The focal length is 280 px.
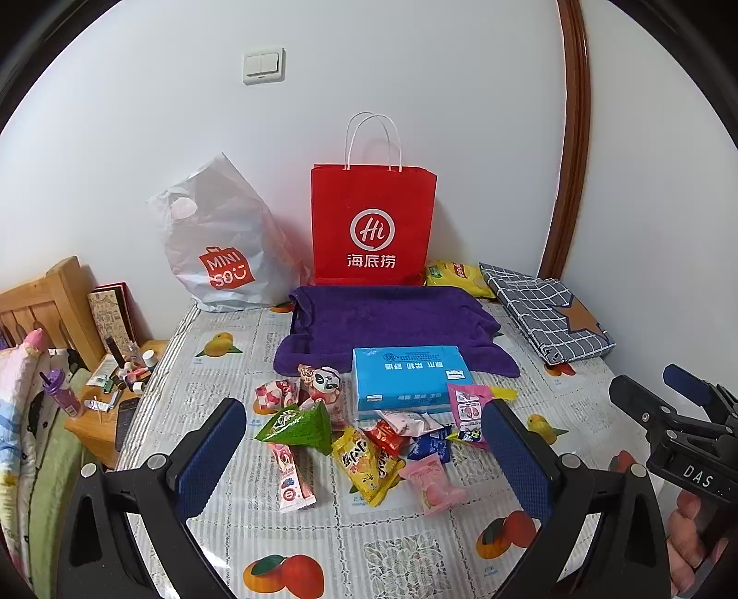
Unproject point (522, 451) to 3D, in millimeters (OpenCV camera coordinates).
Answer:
(51, 42, 73)

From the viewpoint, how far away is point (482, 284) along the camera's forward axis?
631 millimetres

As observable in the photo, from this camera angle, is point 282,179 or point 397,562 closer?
point 397,562

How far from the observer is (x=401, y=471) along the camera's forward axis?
0.927 feet

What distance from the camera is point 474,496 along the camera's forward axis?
263 millimetres

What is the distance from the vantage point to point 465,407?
312 millimetres

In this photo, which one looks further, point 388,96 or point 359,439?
point 388,96

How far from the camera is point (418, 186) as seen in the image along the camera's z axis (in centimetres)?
46.7

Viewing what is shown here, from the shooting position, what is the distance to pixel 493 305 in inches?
23.99

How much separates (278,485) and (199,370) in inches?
9.61

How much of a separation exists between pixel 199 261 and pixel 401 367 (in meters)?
0.413

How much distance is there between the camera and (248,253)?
1.533ft

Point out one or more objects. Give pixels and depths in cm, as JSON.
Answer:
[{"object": "yellow pack", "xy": [365, 463], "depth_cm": 26.7}, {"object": "desk", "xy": [415, 558], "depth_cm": 20.8}, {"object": "red paper bag", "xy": [374, 226], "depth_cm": 51.2}, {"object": "purple towel", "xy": [392, 327], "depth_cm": 52.3}, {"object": "blue tissue box", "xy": [408, 383], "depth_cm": 34.2}, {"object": "white plastic bag", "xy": [217, 244], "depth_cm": 43.6}]

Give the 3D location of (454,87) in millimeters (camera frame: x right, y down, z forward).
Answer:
(205, -528, 458)

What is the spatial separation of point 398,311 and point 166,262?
0.606 metres

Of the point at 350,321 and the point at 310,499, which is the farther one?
the point at 350,321

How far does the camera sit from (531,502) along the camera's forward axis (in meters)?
0.061

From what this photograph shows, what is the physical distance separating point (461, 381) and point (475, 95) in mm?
632
